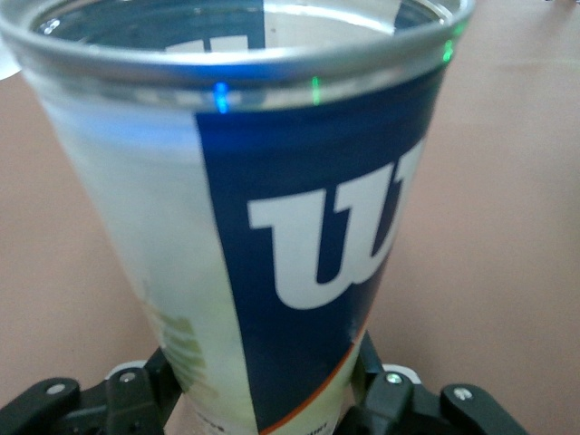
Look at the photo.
Could you figure out which of point x=314, y=33 and point x=503, y=368 is farther away? Tell me briefly.

Of point x=314, y=33 and point x=503, y=368, the one farther from the camera is point x=503, y=368.

Taking 9cm as the threshold, is point x=331, y=408 beyond it from the camera? Return a boolean.

True

From the camera's viewpoint, is point x=442, y=160 closer in than point x=207, y=20? Return a boolean.

False

what is distance of point x=375, y=236 to the camera
Answer in cm. Round it. Tell me briefly.

The distance from the camera to point x=375, y=236 is 7cm.

the depth at point x=183, y=412, in cm? Round it. Tell me briefly.

Looking through the camera, point x=183, y=412 is about 20cm away.

Measure point x=503, y=368 to point x=183, y=412, straight line. Answer in cm. Round it. Tell me briefly.

Measured in 3D, the distance from point x=503, y=368 to point x=183, y=412 is 20cm.

distance from point x=442, y=160 to point x=207, y=20, in cm? Round it. Tell me briefly.

The real-world distance between point x=442, y=160 and point x=207, y=20 is approximately 34cm.

